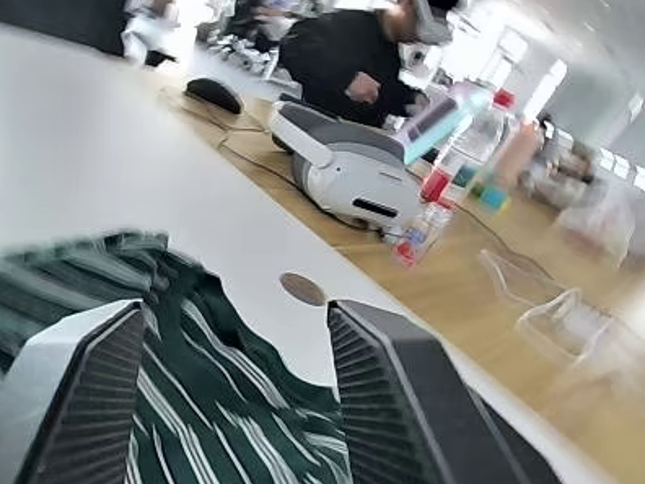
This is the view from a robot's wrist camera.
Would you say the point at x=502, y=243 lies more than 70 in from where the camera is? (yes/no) no
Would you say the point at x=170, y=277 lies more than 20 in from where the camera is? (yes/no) no
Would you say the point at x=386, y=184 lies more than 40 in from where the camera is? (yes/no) no
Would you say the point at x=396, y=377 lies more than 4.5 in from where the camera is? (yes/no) no
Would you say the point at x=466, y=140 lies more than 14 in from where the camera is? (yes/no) yes
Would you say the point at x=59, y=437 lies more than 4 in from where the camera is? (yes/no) no
